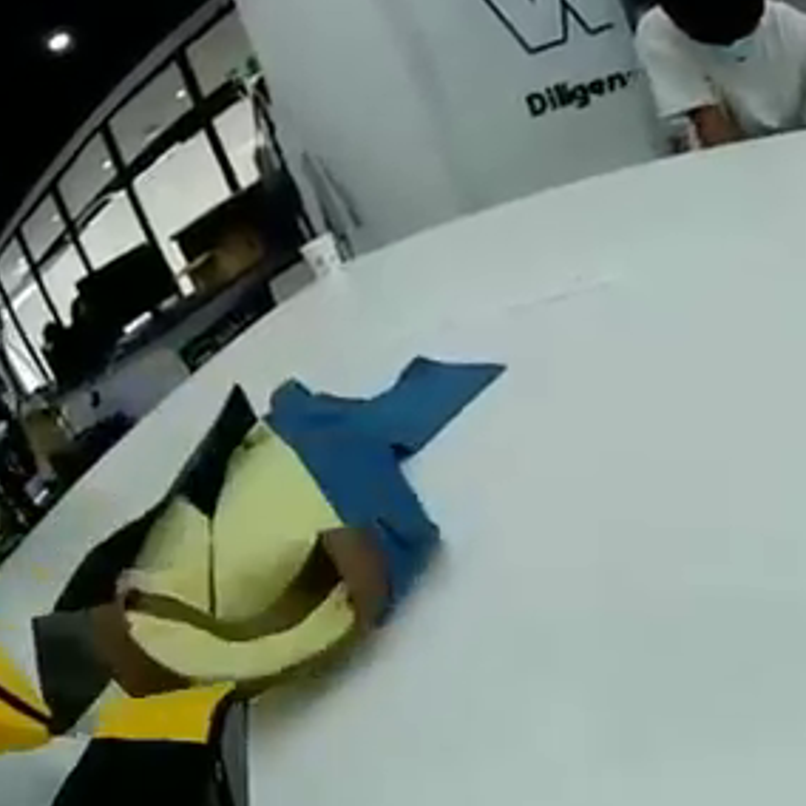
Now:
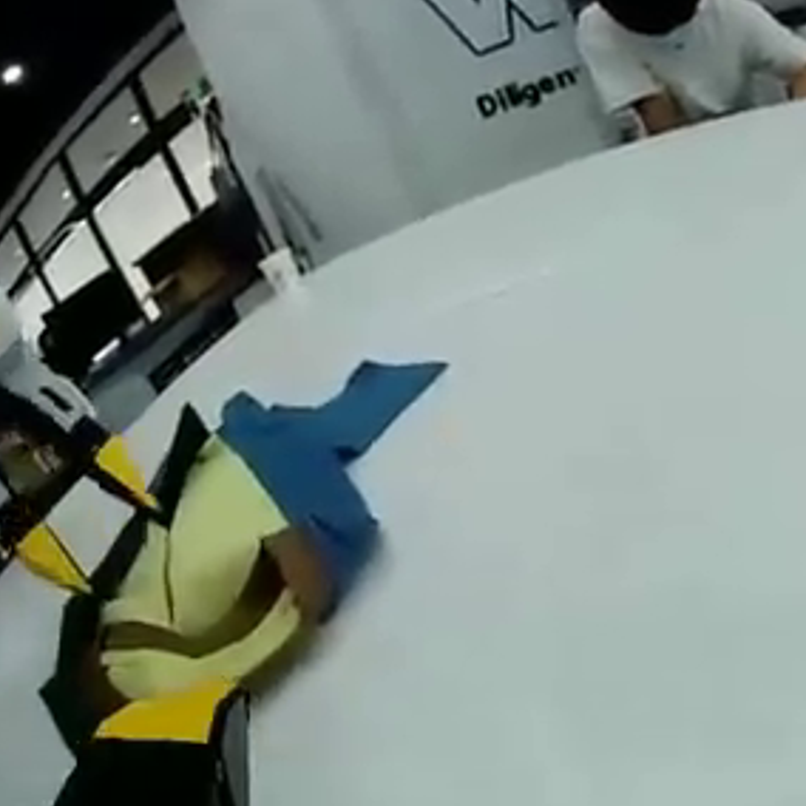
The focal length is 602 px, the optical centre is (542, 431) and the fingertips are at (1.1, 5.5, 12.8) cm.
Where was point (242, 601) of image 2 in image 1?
[291, 593]
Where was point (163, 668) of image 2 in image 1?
[201, 646]
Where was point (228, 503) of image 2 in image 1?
[278, 493]
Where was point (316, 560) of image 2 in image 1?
[375, 561]
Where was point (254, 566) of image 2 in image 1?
[306, 559]
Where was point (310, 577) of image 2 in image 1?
[367, 577]
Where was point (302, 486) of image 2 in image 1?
[356, 481]
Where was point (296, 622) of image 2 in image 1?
[350, 621]
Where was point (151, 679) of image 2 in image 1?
[193, 657]
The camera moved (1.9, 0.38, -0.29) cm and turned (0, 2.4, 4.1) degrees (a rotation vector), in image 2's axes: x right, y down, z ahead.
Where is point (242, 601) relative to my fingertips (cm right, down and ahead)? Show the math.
In image 1: (291, 593)
Lens distortion: too large to triangulate
Depth ≈ 23.9 cm
Right of the camera ≈ -13.5 cm
Down from the camera ≈ 7.7 cm
From the fingertips = (right, down, depth) − fingertips = (-13.5, 7.7, 23.9) − (1.1, 5.5, 12.8) = (-14.6, 2.2, 11.1) cm
Between the fingers? no
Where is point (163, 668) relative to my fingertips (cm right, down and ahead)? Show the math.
In image 1: (201, 646)
Lens distortion: too large to triangulate
Depth ≈ 20.7 cm
Right of the camera ≈ -16.4 cm
Down from the camera ≈ 10.2 cm
From the fingertips = (right, down, depth) − fingertips = (-16.4, 10.2, 20.7) − (1.1, 5.5, 12.8) = (-17.5, 4.7, 7.9) cm
Between the fingers? no
